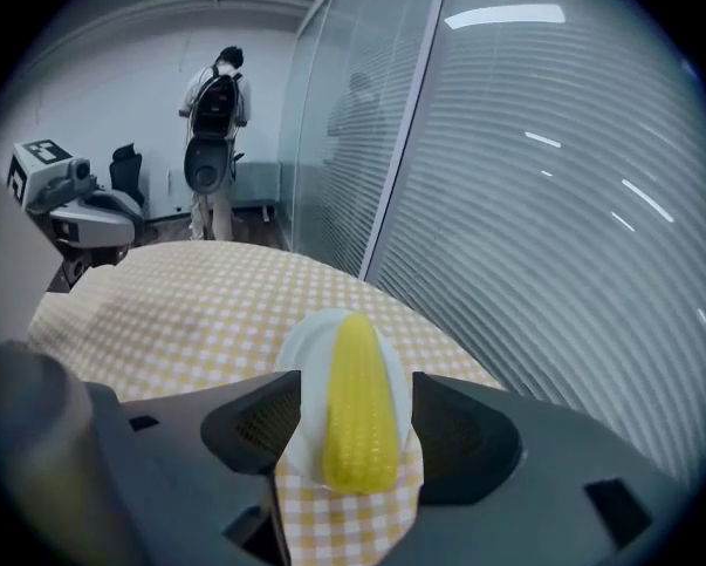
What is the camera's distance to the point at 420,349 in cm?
20.7

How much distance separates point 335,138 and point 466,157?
0.609m

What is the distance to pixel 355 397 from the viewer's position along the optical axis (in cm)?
11.6

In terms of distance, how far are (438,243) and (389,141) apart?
0.316 m

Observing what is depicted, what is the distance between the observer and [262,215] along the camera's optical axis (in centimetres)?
210.1

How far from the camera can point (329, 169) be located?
724 millimetres

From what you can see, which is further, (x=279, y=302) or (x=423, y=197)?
(x=423, y=197)

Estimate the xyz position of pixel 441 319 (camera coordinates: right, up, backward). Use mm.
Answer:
(206, -84, -381)

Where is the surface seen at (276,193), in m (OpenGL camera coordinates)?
(-0.870, 1.024, -1.821)

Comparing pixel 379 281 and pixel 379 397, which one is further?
pixel 379 281

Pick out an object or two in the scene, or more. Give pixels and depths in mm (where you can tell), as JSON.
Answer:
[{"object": "cob", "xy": [358, 400], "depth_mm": 115}, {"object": "backpack", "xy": [216, 104]}]

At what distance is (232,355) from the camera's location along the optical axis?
152 mm

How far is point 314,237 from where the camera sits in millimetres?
1029

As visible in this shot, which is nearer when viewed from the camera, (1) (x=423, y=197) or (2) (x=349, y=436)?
(2) (x=349, y=436)

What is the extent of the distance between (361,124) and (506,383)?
80.7cm

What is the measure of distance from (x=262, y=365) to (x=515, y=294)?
0.374 metres

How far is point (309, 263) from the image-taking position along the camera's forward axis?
31.2 cm

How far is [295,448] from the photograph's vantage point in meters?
0.103
